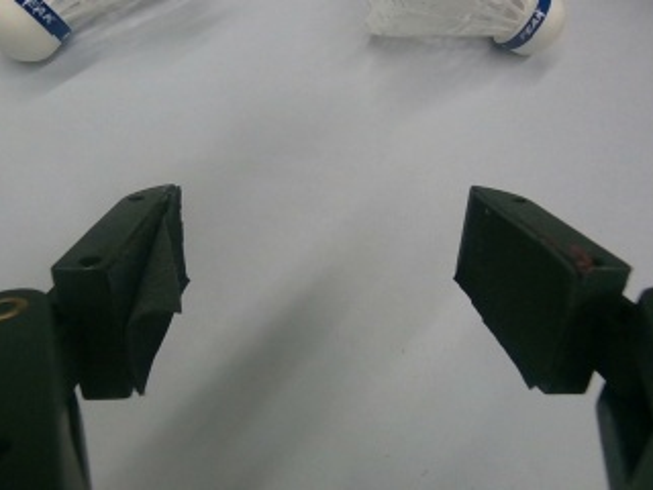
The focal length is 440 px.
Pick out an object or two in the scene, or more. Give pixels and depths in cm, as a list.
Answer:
- shuttlecock (19, 21): 14.5 cm

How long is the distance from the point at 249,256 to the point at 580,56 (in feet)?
0.607

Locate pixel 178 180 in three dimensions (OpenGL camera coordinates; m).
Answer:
(-0.054, 0.024, -0.160)

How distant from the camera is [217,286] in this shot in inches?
5.93

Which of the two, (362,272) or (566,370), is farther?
(362,272)

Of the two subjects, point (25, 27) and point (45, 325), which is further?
point (25, 27)

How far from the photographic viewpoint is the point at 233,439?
0.450 feet

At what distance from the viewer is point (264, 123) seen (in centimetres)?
17.4

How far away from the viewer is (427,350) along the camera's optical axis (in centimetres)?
15.8

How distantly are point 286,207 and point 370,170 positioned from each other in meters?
0.037

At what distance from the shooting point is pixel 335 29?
0.641 ft

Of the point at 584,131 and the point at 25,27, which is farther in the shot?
the point at 584,131

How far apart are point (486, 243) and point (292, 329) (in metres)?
0.076

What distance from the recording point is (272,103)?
0.177 meters

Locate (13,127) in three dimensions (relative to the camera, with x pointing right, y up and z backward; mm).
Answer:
(-114, 43, -154)

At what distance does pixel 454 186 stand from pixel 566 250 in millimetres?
103

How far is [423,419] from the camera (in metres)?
0.150

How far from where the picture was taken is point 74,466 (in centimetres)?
5.0
